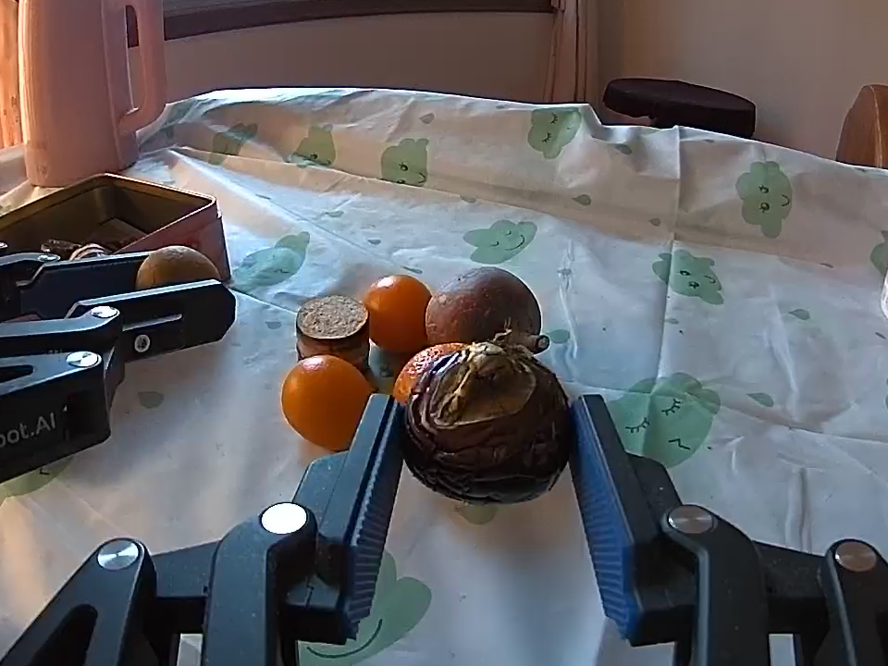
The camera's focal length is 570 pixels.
Input: If I drag the brown fruit seen at <168, 265> straight toward the dark round fruit seen at <487, 428>, which way does it move in the image, right or left?
Output: right
Input: With y measured downward from the top of the image, whose center has the higher y number, the brown fruit seen at <168, 265> or the dark round fruit seen at <487, 428>?
Output: the dark round fruit
Input: On a mirror-reversed display of this view, which side of the dark round fruit seen at <487, 428> would the brown fruit seen at <168, 265> show up on, right or left?
Output: right
